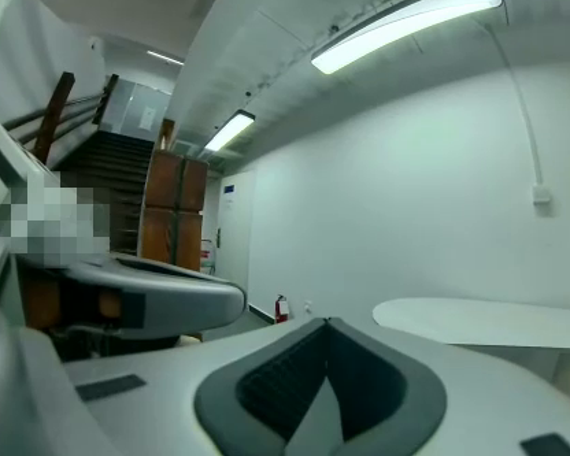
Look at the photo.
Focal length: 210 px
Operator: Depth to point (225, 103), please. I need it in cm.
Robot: I'd estimate 229.9 centimeters.
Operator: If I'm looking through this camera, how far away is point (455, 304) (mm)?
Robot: Roughly 796 millimeters from the viewpoint.
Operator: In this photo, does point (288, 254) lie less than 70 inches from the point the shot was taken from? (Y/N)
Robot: N
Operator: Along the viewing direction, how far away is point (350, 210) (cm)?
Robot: It's 159.4 centimeters away.
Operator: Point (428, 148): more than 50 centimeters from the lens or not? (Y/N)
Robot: Y
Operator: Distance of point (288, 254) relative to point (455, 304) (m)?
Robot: I'd say 1.663 meters.
